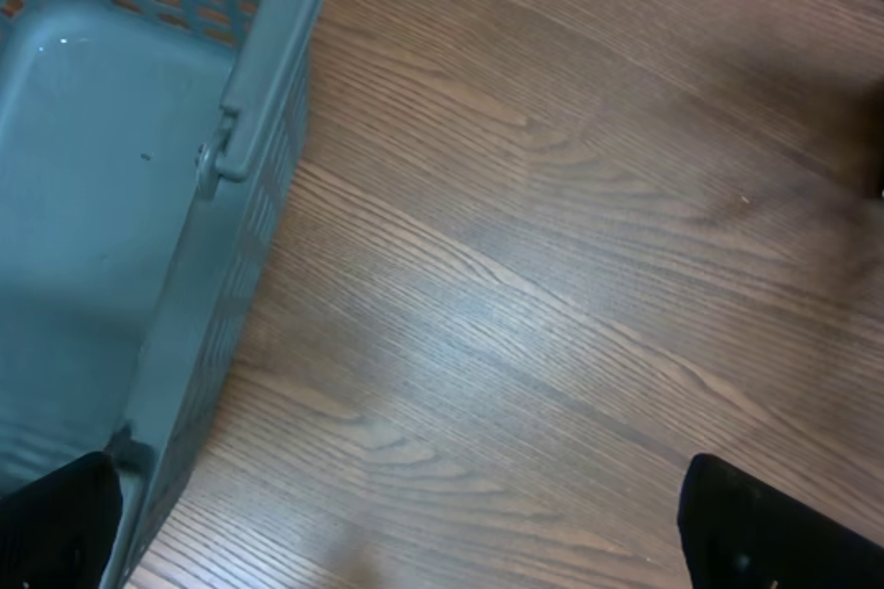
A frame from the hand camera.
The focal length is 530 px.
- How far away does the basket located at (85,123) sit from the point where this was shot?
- 41.2 centimeters.
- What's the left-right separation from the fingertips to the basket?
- 23.9 centimeters left.
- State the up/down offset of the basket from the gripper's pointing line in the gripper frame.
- 1.2 centimeters up.
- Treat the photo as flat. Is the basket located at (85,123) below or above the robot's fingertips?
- Above.
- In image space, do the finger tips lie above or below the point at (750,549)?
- Above.
